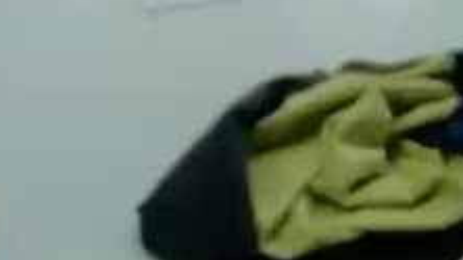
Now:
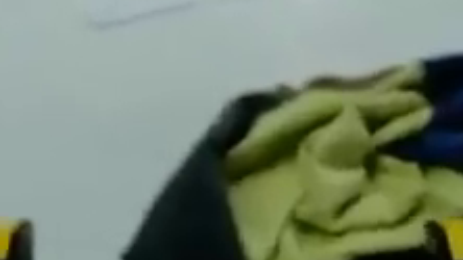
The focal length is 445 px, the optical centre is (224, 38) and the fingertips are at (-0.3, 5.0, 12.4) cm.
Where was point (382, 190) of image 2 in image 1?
[401, 172]
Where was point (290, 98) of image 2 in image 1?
[321, 81]
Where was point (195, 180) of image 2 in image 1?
[217, 147]
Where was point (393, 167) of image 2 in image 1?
[415, 152]
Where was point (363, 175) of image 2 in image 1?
[383, 156]
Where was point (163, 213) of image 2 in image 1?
[184, 175]
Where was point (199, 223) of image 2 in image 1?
[216, 187]
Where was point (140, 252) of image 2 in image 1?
[156, 208]
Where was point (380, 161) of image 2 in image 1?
[403, 145]
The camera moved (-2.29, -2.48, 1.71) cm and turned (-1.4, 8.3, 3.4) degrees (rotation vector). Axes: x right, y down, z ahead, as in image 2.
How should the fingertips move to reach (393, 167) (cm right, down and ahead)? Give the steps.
In image 1: (415, 152)
Lens distortion: too large to triangulate
Depth ≈ 29.4 cm
Right of the camera ≈ 12.2 cm
Down from the camera ≈ 9.3 cm
From the fingertips = (right, down, depth) − fingertips = (12.2, 9.3, 29.4) − (-0.3, 5.0, 12.4) = (12.5, 4.3, 17.0) cm
Between the fingers? no
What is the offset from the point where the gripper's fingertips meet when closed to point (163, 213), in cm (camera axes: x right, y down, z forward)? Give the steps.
In image 1: (184, 175)
Lens distortion: too large to triangulate
Depth ≈ 25.2 cm
Right of the camera ≈ -3.6 cm
Down from the camera ≈ 10.6 cm
From the fingertips = (right, down, depth) − fingertips = (-3.6, 10.6, 25.2) − (-0.3, 5.0, 12.4) = (-3.3, 5.6, 12.8) cm
Between the fingers? no
